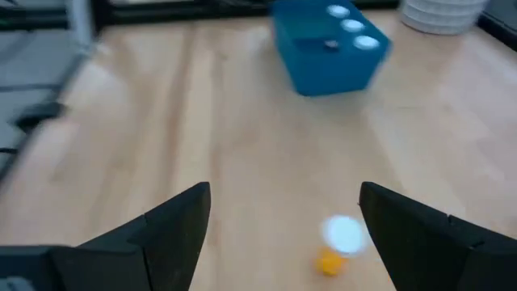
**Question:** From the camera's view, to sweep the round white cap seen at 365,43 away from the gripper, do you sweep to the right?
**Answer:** yes

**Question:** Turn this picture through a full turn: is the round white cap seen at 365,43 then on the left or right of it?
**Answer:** right

